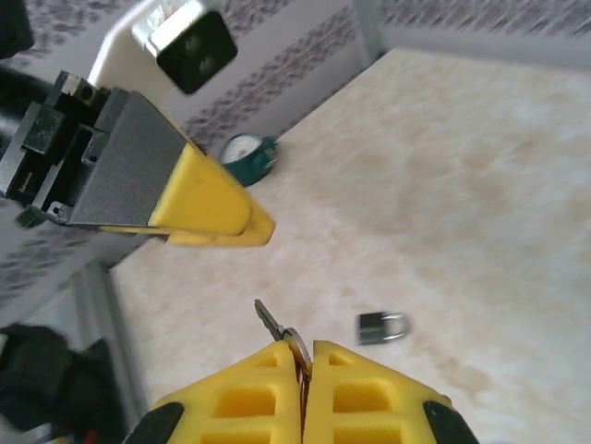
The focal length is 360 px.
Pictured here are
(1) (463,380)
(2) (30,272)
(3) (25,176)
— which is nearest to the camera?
(3) (25,176)

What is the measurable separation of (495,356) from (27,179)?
1.168 ft

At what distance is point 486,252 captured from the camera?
38.0 cm

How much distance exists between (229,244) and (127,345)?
39.0cm

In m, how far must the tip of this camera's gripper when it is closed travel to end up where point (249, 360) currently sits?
0.018

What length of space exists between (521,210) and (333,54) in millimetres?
541

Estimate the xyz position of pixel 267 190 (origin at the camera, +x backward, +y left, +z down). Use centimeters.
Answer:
(-61.1, 4.8, -6.0)

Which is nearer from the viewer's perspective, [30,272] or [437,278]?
[437,278]

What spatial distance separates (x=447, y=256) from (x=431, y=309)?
66 mm

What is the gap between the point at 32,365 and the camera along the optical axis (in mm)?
361

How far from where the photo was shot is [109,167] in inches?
5.57

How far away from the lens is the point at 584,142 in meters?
0.416

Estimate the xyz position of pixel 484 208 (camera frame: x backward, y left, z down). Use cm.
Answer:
(-41.6, -21.7, -2.0)

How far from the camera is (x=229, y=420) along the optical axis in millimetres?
59

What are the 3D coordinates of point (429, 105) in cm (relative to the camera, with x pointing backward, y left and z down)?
(-57.9, -21.5, -19.2)

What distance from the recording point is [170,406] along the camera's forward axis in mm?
63

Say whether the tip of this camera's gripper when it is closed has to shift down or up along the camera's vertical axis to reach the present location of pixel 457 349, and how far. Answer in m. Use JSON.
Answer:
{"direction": "down", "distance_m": 0.078}

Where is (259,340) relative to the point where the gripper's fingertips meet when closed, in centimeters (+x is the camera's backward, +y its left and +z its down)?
(-33.1, 4.4, 9.9)

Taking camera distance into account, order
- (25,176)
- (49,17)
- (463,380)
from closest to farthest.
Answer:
(25,176) → (463,380) → (49,17)

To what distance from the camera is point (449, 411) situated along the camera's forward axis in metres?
0.061

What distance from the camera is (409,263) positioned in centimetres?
41.1

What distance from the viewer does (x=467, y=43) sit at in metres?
0.620

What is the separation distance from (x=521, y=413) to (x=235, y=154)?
0.523 meters

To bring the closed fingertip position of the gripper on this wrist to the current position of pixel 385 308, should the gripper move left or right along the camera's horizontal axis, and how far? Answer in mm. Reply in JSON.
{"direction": "right", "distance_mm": 95}

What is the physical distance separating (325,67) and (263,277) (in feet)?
1.684

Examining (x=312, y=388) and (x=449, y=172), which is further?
(x=449, y=172)

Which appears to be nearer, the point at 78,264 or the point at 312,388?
the point at 312,388
